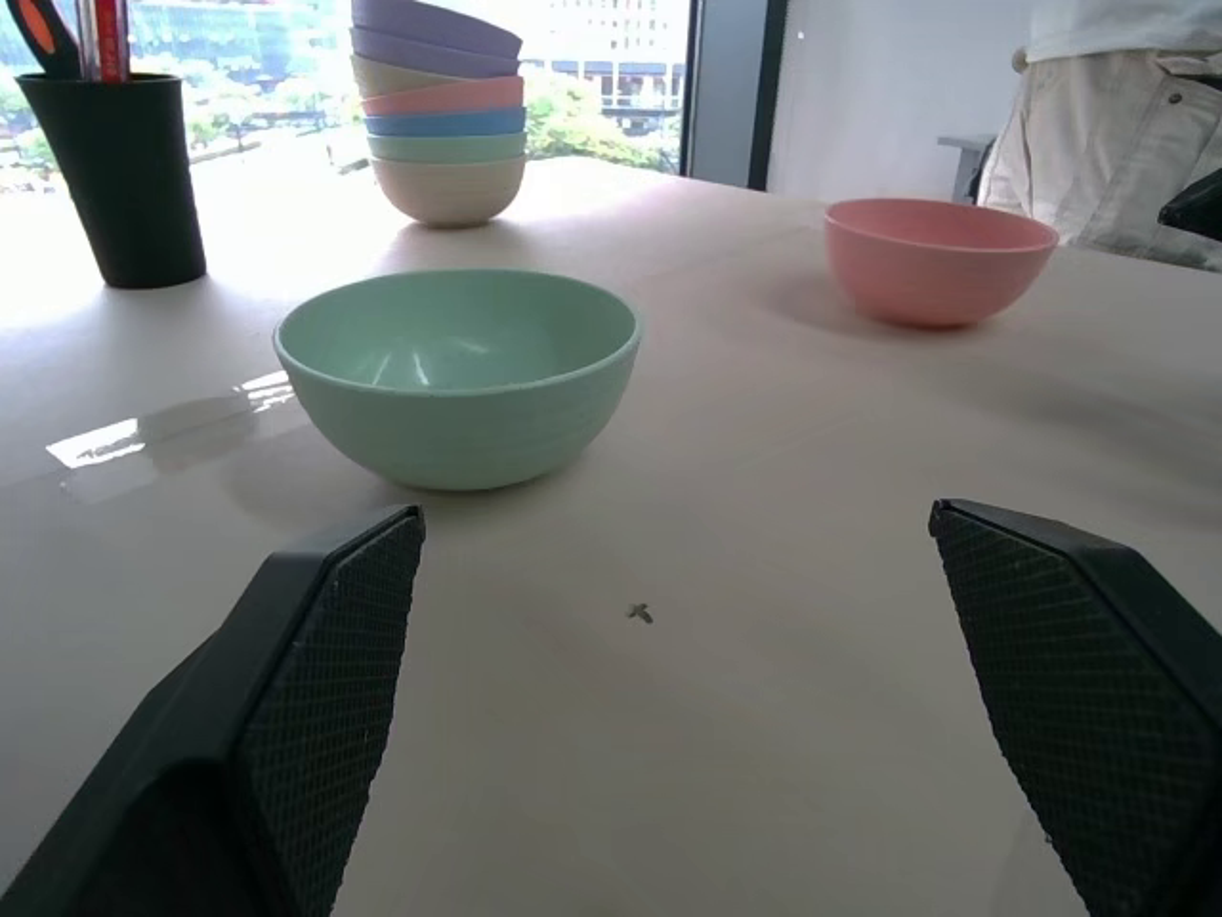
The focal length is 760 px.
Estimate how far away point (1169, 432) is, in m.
0.328
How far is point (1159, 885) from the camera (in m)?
0.063
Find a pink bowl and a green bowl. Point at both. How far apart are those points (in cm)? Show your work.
Pink bowl: pixel (940, 262), depth ≈ 39.8 cm
Green bowl: pixel (455, 151), depth ≈ 59.6 cm
Offset across the image ≈ 32.9 cm
Depth offset = 59.6 - 39.8 = 19.8 cm
Straight-line distance = √(offset across the image² + depth offset²) = √(32.9² + 19.8²) = 38.4 cm
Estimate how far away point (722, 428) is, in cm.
32.9
